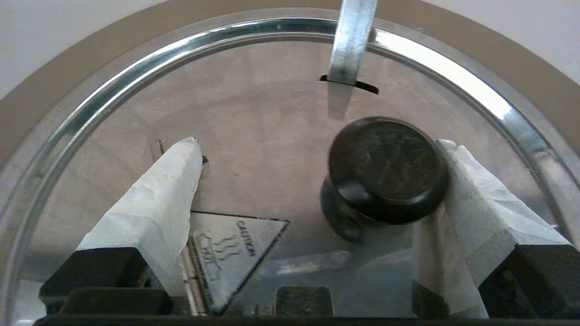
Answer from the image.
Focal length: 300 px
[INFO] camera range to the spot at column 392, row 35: 6.5 inches
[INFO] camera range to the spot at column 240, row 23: 6.7 inches
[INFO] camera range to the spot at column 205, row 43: 6.6 inches
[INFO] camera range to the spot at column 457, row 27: 7.0 inches
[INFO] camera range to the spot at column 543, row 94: 6.1 inches
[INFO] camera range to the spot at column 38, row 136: 5.1 inches
